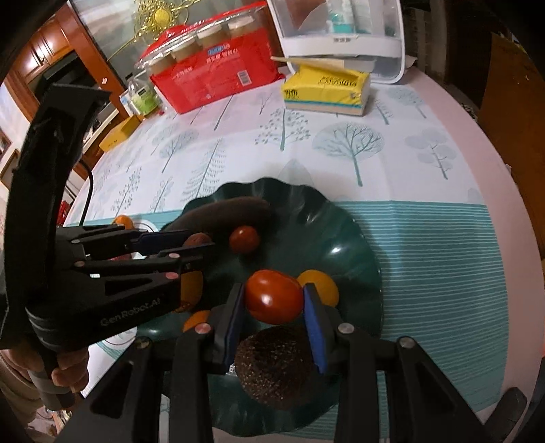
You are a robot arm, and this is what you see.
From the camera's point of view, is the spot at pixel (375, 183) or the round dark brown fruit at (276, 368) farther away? spot at pixel (375, 183)
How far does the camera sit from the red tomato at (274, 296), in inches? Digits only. 4.2
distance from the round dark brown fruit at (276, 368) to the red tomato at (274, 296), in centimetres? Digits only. 4.1
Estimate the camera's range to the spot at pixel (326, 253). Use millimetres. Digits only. 172
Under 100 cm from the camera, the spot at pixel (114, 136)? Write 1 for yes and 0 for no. 1
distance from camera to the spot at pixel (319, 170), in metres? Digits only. 0.231
